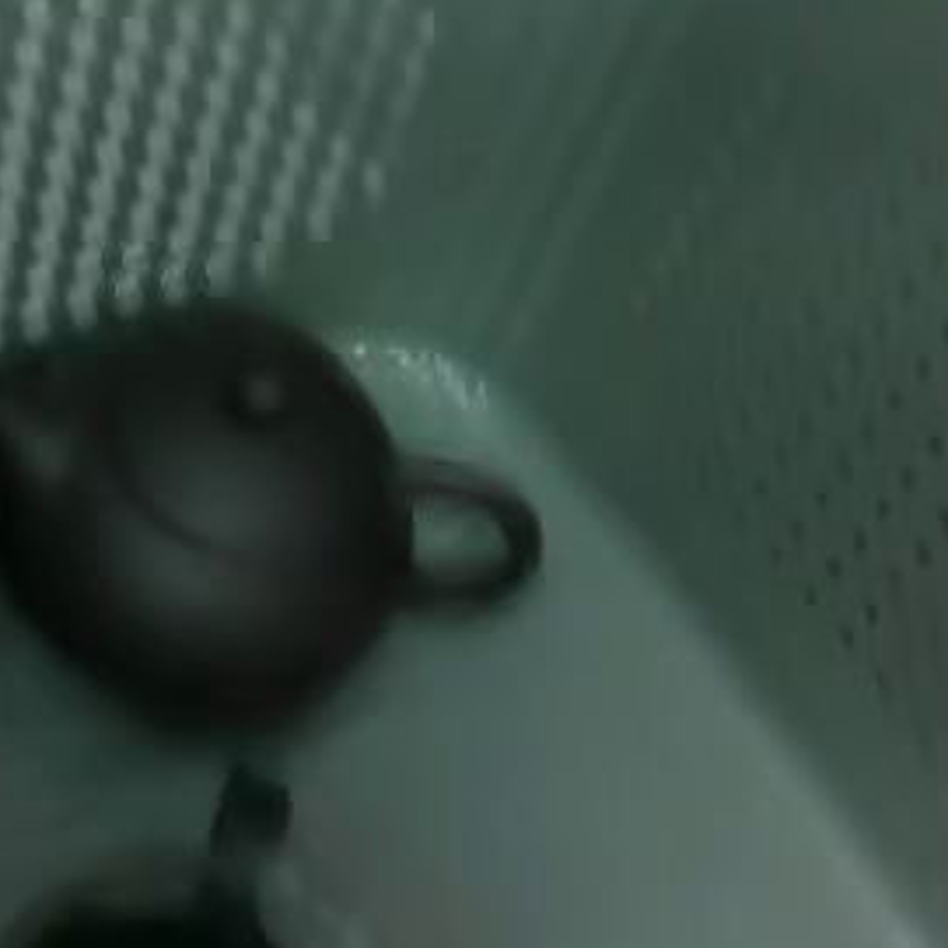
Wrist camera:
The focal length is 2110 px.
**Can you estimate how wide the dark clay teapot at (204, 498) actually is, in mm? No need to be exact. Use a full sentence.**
In reality, the dark clay teapot at (204, 498) is 69 mm wide.

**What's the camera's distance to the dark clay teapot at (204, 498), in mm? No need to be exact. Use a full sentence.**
Relative to the camera, the dark clay teapot at (204, 498) sits at a depth of 355 mm.

